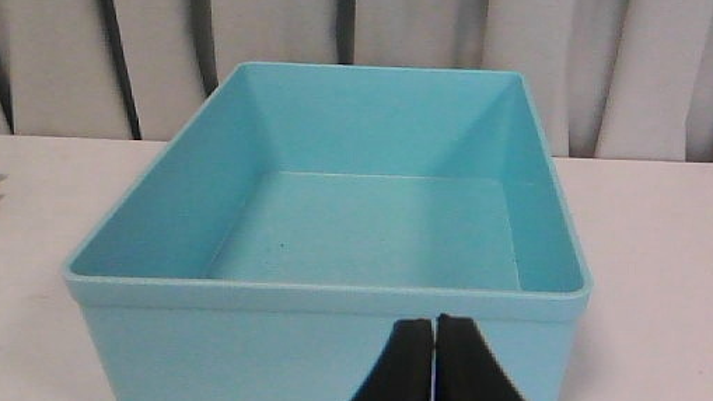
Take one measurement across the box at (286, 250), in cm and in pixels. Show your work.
True span ≈ 23.4 cm
Edges: (82, 244), (582, 259)
Apparent span = sqrt((582 - 82)^2 + (259 - 244)^2) = 500 px
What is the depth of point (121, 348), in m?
0.322
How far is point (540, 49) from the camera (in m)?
0.609
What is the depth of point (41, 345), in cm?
41.3
